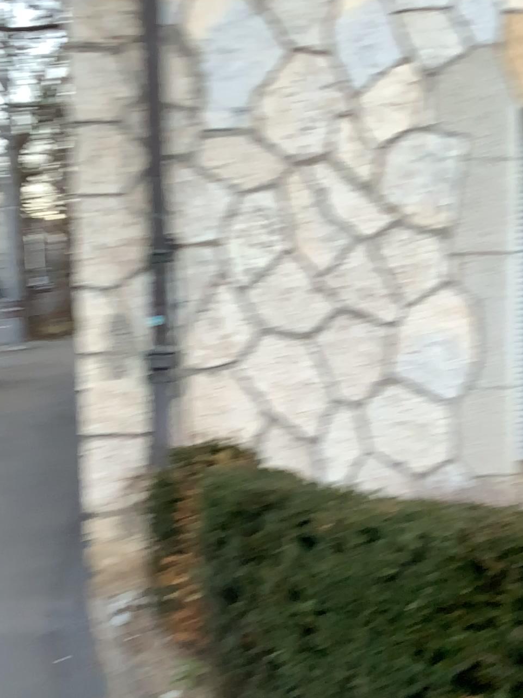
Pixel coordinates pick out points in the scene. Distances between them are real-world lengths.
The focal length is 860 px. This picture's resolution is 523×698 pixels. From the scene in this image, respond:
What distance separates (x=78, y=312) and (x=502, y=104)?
2.41m

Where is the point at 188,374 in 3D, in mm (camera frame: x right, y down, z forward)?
(-349, 120, 4109)

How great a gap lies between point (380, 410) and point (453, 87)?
162 cm

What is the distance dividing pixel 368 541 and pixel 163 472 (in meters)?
1.33

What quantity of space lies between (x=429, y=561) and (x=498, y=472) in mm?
2602

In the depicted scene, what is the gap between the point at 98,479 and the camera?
13.0ft

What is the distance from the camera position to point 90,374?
3984 mm

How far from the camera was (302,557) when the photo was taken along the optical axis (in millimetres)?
2137

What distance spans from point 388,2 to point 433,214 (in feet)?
3.35

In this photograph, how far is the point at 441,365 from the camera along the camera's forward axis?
14.0 feet

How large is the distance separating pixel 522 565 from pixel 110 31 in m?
3.10

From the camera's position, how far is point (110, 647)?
3.39 m

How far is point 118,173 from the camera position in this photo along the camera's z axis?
3947 millimetres

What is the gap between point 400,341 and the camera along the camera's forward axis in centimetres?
424

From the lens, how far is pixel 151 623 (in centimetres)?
311

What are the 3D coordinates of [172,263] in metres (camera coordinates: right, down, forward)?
(-0.42, -0.40, 4.07)

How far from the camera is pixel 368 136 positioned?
13.8 ft

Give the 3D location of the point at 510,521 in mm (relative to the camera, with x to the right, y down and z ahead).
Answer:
(586, 404, 2006)
